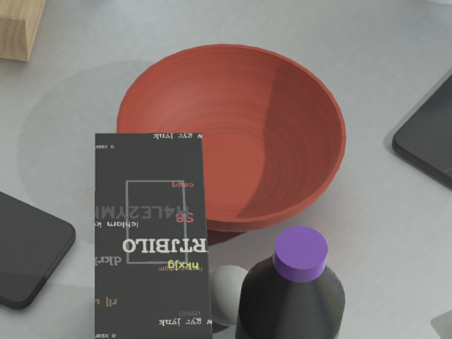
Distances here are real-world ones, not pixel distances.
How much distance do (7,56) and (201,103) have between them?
0.153 metres

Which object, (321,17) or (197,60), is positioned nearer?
(197,60)

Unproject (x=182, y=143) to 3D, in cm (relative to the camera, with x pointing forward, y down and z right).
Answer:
(90.3, -1.5, -2.5)

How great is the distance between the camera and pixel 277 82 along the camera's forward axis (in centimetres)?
112.8

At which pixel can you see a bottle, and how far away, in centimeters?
[292,292], 88.2 centimeters

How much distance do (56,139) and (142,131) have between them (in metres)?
0.066

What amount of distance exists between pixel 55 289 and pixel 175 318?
0.758ft

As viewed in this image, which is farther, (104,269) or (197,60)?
(197,60)

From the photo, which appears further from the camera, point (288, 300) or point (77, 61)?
point (77, 61)

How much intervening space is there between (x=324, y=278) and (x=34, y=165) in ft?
0.973

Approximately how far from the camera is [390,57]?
119.1 cm

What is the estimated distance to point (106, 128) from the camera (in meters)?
1.130

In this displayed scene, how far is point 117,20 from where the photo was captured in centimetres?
119.7

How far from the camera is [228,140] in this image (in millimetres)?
1125

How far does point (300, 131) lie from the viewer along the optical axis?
1119 mm

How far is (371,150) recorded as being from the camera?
113.3cm

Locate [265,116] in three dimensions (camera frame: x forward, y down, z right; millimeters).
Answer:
(1133, -38, 29)

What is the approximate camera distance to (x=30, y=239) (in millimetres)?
1056
